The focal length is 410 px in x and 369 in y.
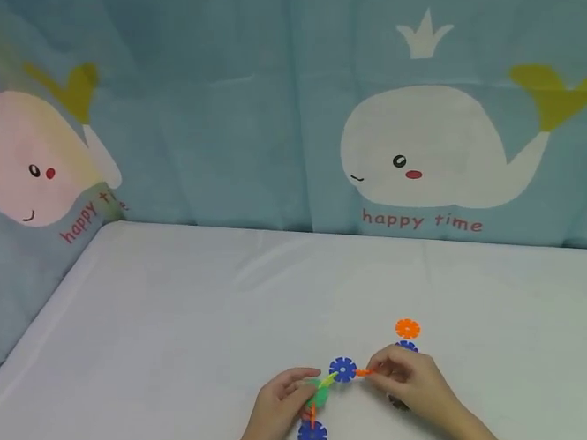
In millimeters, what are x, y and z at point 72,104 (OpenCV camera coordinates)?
(-295, -170, 567)

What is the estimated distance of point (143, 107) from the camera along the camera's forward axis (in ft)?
1.82

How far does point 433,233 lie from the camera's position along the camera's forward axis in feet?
2.18

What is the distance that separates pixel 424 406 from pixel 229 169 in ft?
1.42

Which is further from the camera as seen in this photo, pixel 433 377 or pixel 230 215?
pixel 230 215

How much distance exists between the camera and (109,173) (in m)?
0.66

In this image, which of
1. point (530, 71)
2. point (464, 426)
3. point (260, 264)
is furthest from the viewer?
point (260, 264)

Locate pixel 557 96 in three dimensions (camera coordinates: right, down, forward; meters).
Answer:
(0.286, -0.148, 0.455)

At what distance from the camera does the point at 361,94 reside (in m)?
0.50

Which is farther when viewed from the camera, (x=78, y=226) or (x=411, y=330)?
(x=78, y=226)

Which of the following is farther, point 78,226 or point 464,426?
point 78,226

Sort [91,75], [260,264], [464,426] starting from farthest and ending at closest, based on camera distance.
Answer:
[260,264]
[91,75]
[464,426]

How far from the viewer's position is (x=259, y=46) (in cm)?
47.3

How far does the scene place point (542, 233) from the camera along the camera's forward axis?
0.63 meters

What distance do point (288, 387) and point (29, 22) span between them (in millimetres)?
553

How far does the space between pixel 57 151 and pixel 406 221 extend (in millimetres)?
568

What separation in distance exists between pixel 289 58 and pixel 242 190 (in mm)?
242

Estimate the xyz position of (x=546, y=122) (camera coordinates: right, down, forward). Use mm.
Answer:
(293, -124, 483)

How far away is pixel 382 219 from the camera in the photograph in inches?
25.81

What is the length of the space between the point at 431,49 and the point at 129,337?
0.56 m

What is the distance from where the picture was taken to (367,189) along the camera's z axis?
2.016 ft

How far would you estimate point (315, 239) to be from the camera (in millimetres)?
711

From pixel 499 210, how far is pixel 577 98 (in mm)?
196
